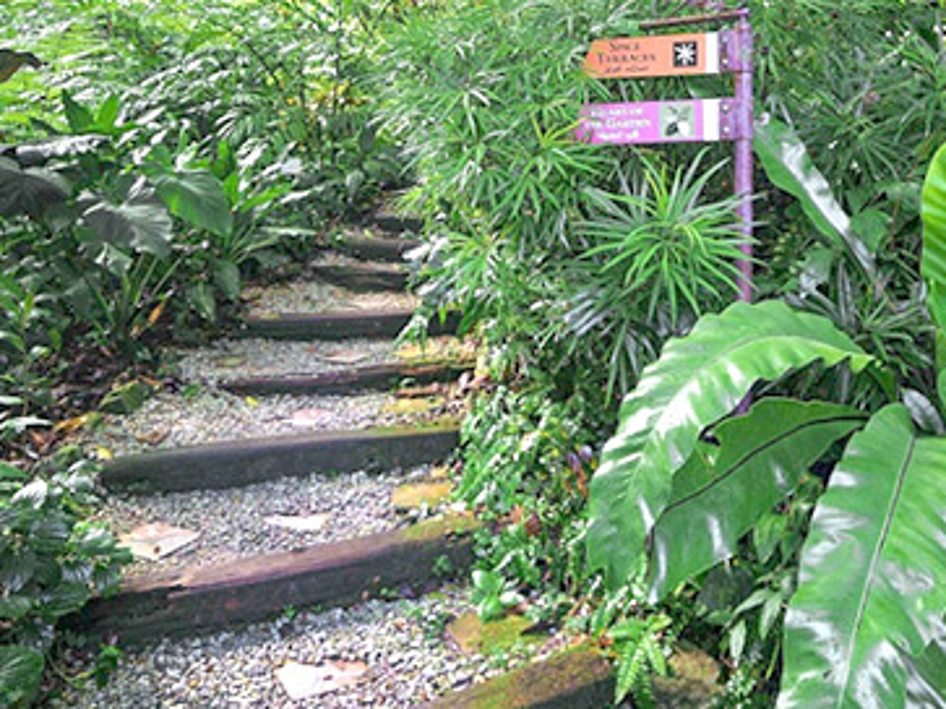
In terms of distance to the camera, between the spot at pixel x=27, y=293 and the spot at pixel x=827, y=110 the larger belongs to the spot at pixel x=27, y=293.
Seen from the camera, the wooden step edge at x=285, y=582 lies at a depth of 10.0 ft.
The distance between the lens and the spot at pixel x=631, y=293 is 9.6 ft.
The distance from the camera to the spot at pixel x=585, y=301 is 9.8 ft.
